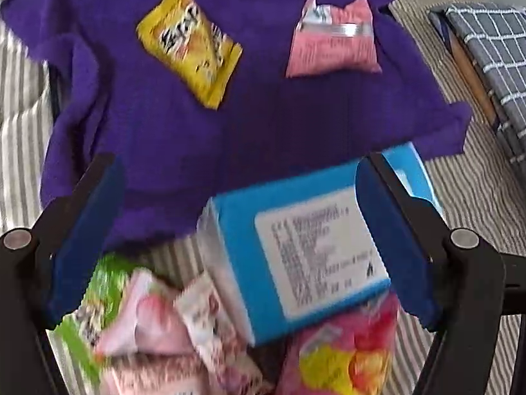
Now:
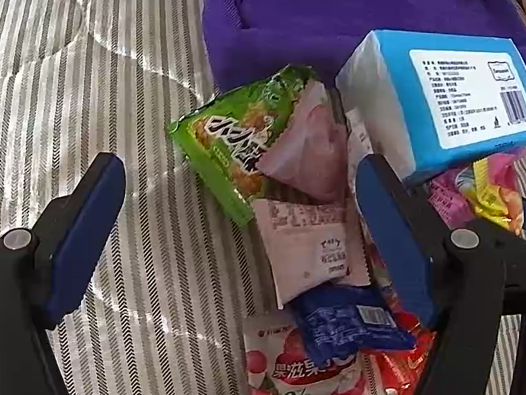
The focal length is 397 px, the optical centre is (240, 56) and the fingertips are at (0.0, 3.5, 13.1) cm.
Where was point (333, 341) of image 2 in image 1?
out of view
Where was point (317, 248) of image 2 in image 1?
out of view
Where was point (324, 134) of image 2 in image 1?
[154, 320]
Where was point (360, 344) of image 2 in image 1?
out of view
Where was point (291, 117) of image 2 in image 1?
[120, 307]
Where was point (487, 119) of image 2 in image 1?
[357, 270]
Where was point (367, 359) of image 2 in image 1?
out of view
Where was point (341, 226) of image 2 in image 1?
[195, 378]
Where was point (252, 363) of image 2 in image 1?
out of view
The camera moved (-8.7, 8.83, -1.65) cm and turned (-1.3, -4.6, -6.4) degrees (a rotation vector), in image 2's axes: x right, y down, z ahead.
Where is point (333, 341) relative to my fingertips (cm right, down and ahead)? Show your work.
Match in image 1: out of view, so can't triangulate
Depth ≈ 14.1 cm
Right of the camera ≈ 4.2 cm
Down from the camera ≈ 12.8 cm
From the fingertips = (right, down, depth) − fingertips = (4.2, 12.8, 14.1) − (0.0, 3.5, 13.1) = (4.2, 9.3, 1.0) cm
Between the fingers? no
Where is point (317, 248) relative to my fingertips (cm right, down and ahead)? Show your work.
Match in image 1: out of view, so can't triangulate
Depth ≈ 17.7 cm
Right of the camera ≈ 3.8 cm
Down from the camera ≈ 9.5 cm
From the fingertips = (right, down, depth) − fingertips = (3.8, 9.5, 17.7) − (0.0, 3.5, 13.1) = (3.8, 6.0, 4.6) cm
Between the fingers? no
